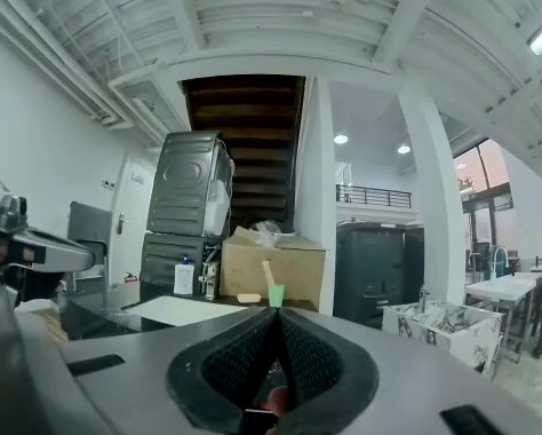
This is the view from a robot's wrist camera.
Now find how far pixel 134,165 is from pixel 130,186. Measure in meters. 0.364m
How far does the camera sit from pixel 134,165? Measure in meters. 2.481m
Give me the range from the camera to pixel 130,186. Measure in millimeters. 2447mm
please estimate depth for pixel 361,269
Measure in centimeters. 112.8cm
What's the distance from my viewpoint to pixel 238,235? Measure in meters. 1.331m
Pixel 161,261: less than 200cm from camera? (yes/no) Yes
